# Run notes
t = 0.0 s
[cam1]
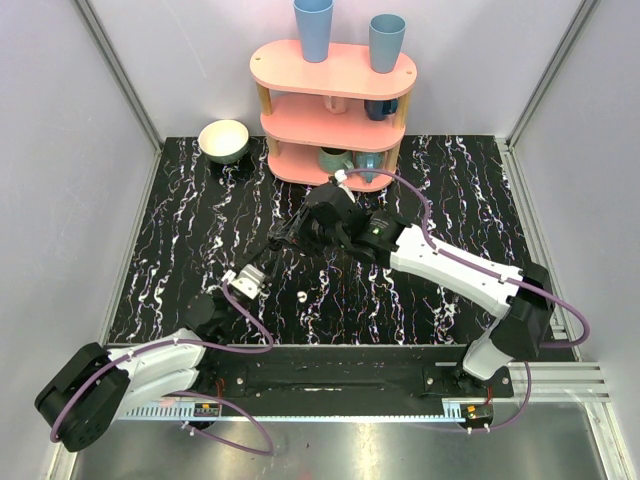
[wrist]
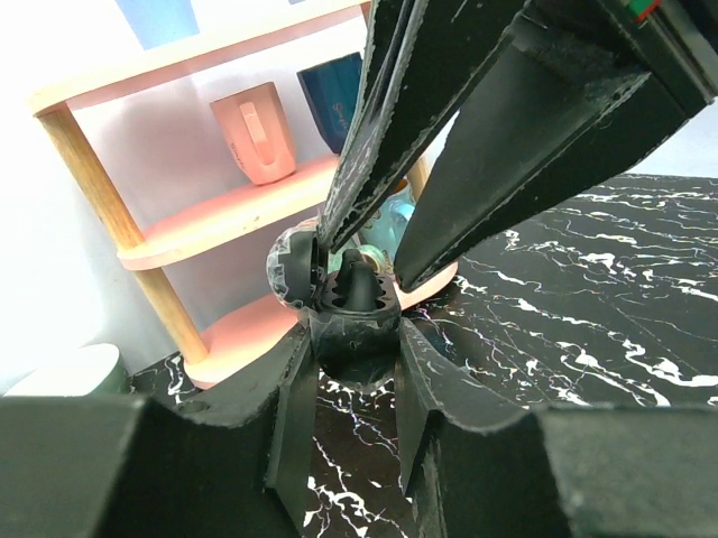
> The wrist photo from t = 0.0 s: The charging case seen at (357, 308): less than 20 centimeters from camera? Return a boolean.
true
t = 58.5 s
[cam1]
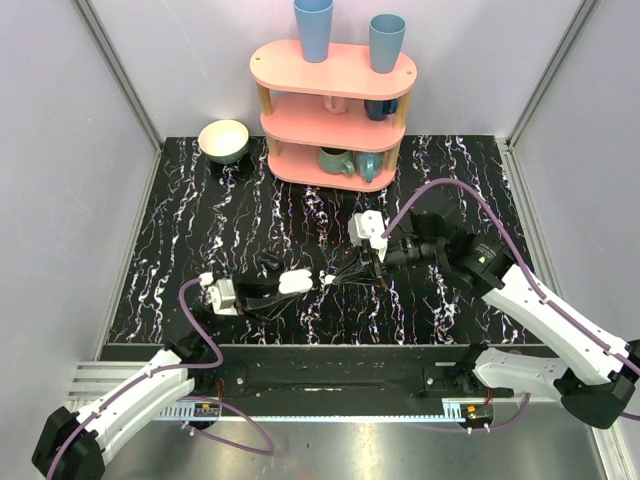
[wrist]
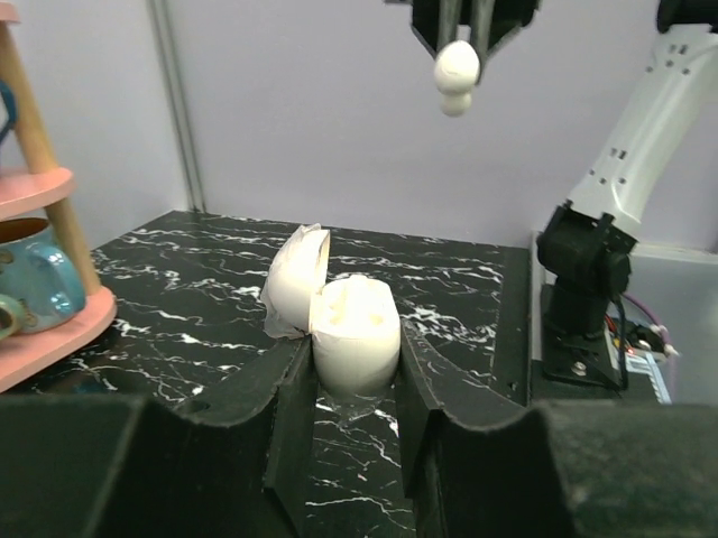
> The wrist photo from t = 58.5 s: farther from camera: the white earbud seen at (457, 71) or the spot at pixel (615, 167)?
the spot at pixel (615, 167)
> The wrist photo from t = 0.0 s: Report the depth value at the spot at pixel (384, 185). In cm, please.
10.5 centimeters
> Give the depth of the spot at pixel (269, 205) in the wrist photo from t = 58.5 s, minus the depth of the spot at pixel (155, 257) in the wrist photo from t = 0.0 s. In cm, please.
51.6 centimeters
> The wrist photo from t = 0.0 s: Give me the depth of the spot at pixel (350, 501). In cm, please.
34.9 centimeters
